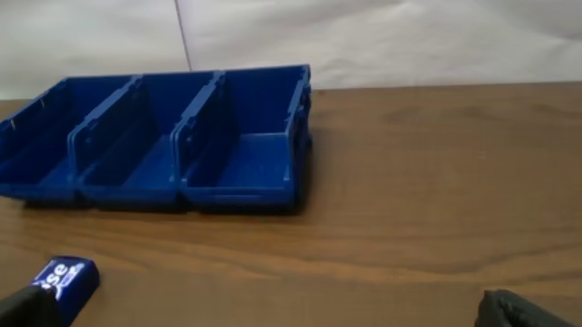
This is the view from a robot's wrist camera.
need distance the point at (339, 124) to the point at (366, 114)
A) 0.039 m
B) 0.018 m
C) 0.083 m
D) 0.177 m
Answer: A) 0.039 m
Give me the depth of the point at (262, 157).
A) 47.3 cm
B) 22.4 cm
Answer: A) 47.3 cm
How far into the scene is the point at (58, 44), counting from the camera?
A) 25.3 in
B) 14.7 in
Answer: A) 25.3 in
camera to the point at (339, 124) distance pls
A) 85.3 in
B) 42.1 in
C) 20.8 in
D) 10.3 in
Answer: C) 20.8 in
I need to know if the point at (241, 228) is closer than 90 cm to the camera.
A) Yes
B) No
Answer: A) Yes
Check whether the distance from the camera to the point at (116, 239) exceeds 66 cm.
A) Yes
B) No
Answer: B) No
